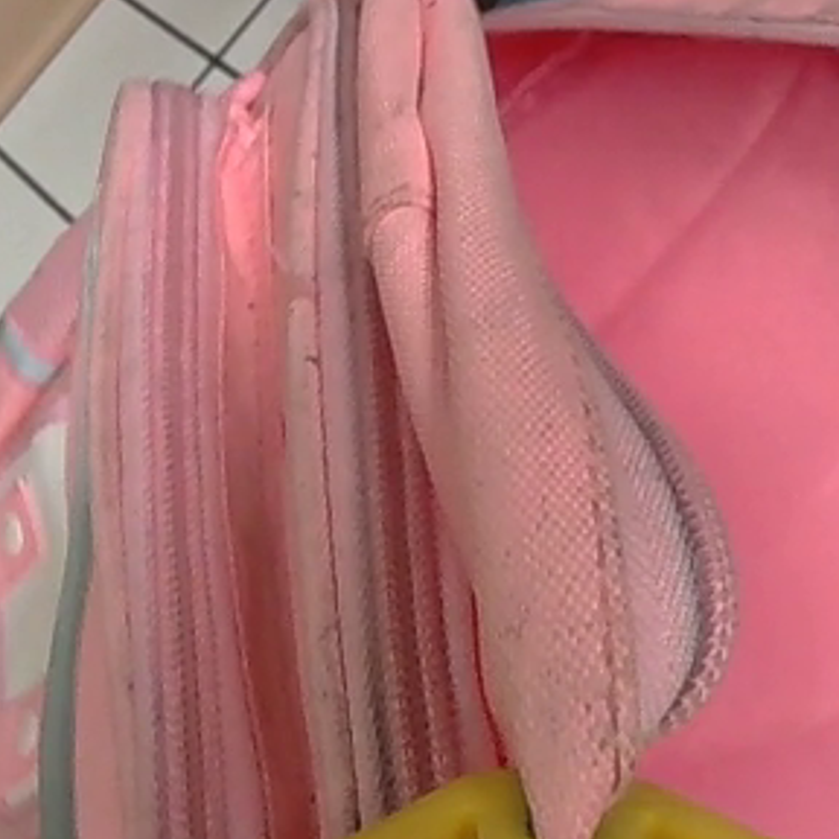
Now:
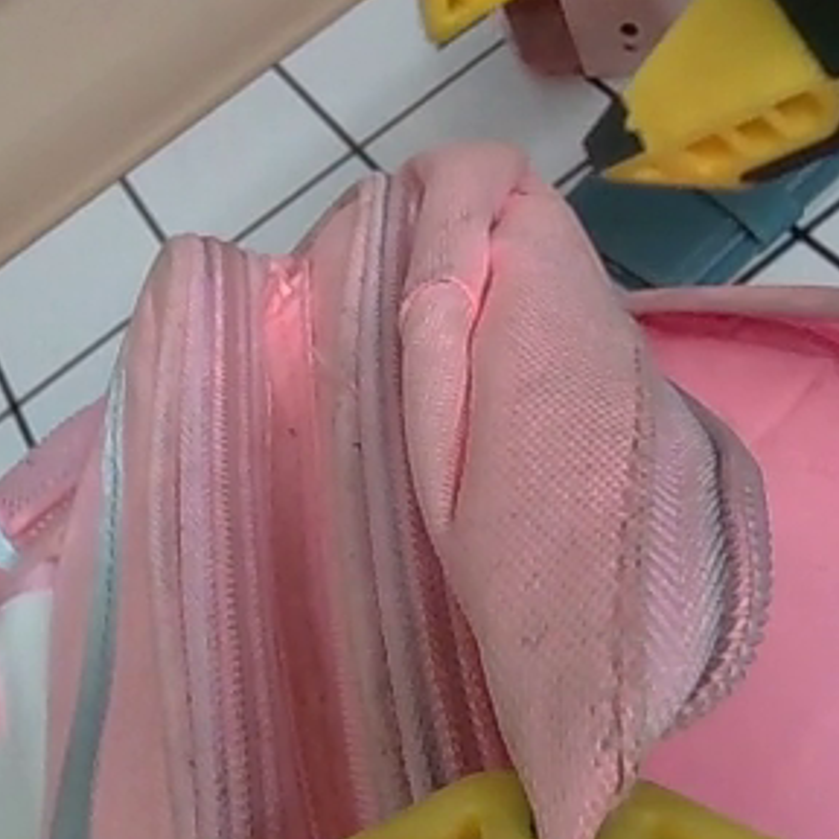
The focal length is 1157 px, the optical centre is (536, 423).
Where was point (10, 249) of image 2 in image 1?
out of view
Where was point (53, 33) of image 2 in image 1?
out of view
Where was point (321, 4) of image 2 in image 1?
out of view
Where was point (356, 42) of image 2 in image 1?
out of view
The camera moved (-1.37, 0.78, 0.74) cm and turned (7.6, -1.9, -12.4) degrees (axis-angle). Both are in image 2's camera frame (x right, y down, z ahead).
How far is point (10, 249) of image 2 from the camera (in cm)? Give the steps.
In image 1: out of view, so can't triangulate
Depth ≈ 59.7 cm
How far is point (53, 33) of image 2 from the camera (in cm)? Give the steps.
In image 1: out of view, so can't triangulate
Depth ≈ 56.4 cm
